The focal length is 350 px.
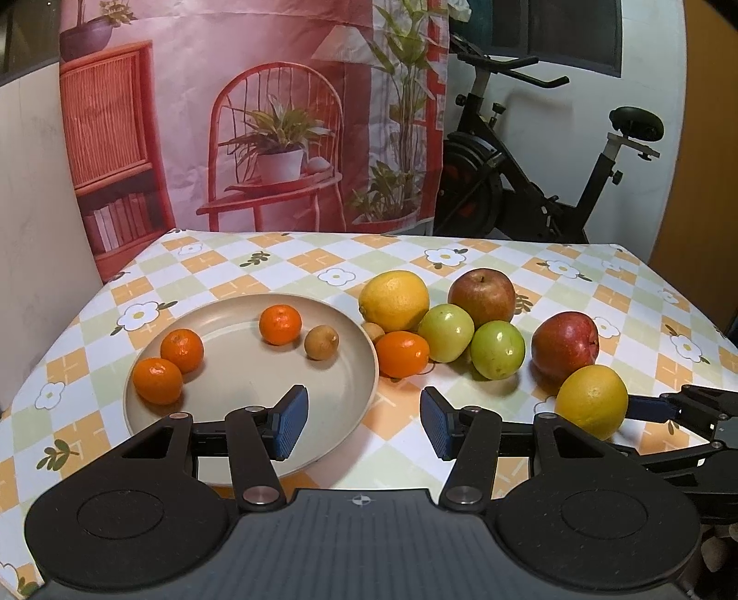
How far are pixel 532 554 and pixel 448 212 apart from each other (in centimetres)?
150.9

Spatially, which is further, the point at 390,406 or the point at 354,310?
the point at 354,310

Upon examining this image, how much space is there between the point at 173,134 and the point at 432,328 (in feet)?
2.316

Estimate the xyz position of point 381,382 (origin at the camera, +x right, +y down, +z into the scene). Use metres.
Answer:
(0.015, 0.055, 0.264)

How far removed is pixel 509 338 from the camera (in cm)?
25.2

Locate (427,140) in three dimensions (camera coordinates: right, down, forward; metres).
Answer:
(0.244, -0.640, 1.164)

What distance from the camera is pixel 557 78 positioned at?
3.379 ft

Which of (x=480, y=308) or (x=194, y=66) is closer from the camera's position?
(x=480, y=308)

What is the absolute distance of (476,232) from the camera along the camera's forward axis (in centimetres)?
139.7

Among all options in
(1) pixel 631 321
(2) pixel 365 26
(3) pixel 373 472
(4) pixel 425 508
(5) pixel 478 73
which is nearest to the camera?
(4) pixel 425 508

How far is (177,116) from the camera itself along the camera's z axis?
1.933 ft

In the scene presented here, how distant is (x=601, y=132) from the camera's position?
100.8cm

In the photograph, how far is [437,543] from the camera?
0.154ft

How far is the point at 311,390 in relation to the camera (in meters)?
0.253

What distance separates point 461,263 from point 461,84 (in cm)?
117.9

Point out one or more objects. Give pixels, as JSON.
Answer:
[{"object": "beige plate", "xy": [222, 415]}]

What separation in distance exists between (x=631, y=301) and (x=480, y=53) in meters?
1.259

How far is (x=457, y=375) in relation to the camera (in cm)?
27.3
